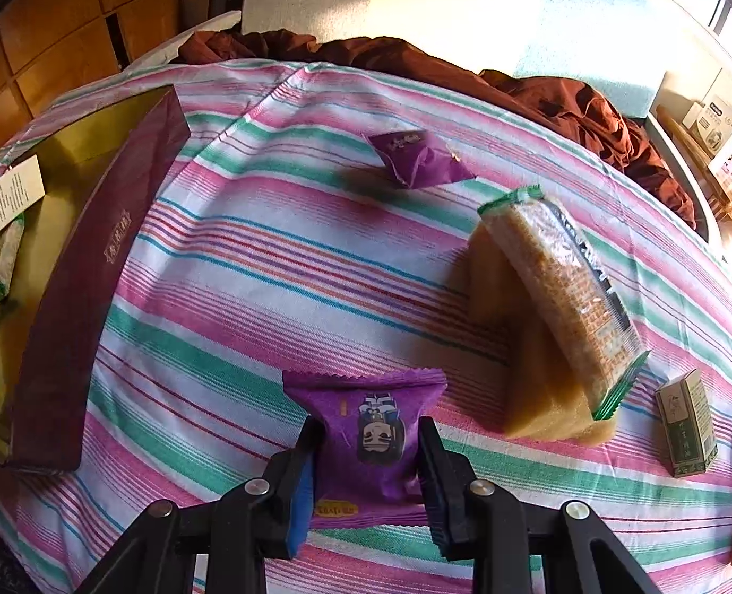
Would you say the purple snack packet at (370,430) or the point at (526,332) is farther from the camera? The point at (526,332), I'd say.
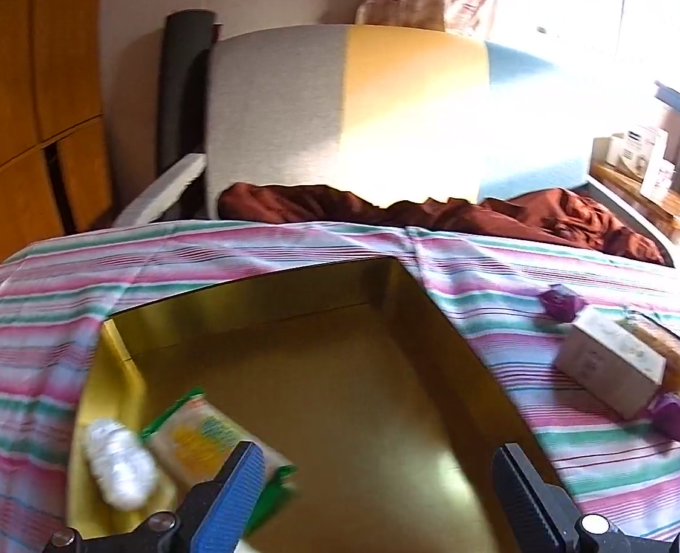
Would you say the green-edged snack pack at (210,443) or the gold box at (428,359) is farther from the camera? The gold box, I'd say.
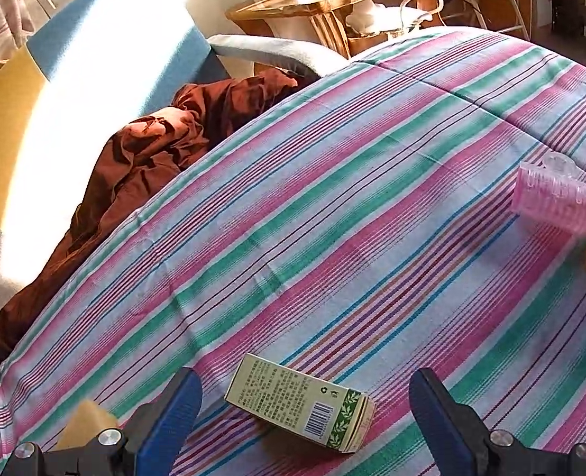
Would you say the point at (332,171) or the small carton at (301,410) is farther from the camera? The point at (332,171), I'd say.
